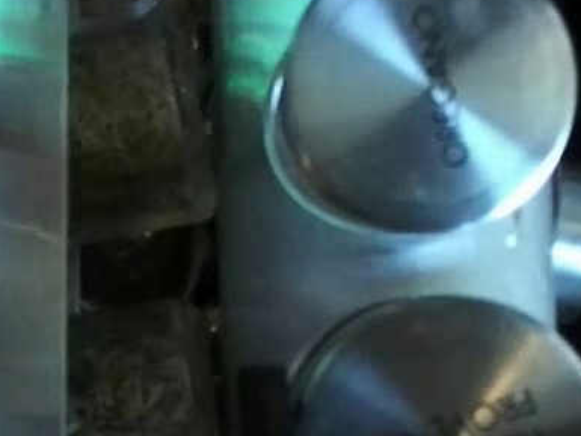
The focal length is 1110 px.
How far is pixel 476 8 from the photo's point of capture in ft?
0.572

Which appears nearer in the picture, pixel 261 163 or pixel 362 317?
pixel 362 317

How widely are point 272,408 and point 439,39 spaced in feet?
0.210

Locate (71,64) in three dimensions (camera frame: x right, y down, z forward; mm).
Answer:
(-43, -30, 216)

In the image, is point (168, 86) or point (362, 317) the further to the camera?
point (168, 86)

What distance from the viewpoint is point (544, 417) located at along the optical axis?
6.18 inches

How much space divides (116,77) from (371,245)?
6.5cm

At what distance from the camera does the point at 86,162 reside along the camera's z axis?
216mm

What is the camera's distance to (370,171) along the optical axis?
171 mm

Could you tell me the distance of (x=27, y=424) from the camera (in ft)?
0.611

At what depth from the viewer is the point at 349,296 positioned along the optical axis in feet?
0.601

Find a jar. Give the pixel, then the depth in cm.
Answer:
[451,435], 15.6 cm

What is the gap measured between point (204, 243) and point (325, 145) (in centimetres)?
6.4

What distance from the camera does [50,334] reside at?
191 millimetres

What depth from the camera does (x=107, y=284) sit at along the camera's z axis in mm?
232

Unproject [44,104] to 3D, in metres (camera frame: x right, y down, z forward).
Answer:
(-0.045, -0.020, 0.201)

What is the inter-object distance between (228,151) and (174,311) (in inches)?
1.34

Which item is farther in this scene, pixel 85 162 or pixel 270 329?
pixel 85 162
